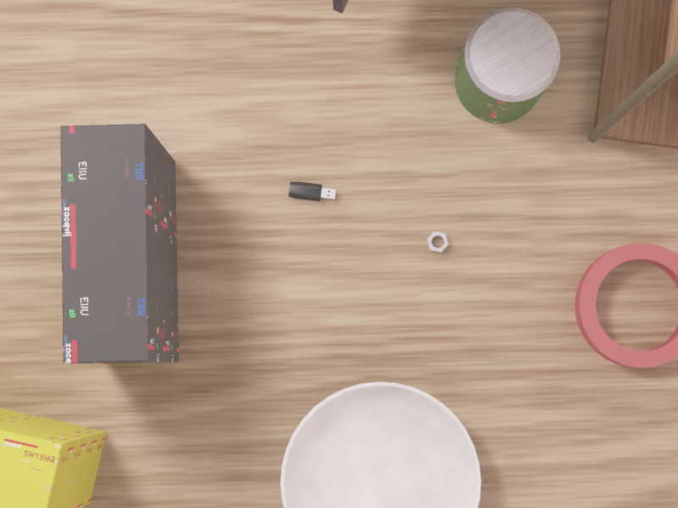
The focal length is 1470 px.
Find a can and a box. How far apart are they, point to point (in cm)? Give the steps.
Can: at (506, 64), depth ~ 113.0 cm
Box: at (118, 245), depth ~ 103.4 cm
Difference in the image plane ~ 31.7 cm
Depth difference = 113.0 - 103.4 = 9.6 cm
Total distance = sqrt(difference in the image plane**2 + depth difference**2) = sqrt(31.7**2 + 9.6**2) = 33.1 cm
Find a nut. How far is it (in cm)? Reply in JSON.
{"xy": [442, 237], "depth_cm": 122.1}
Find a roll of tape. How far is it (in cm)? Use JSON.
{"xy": [589, 311], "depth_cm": 120.1}
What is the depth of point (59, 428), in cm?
114.0
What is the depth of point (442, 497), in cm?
120.2
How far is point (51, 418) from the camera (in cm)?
121.8
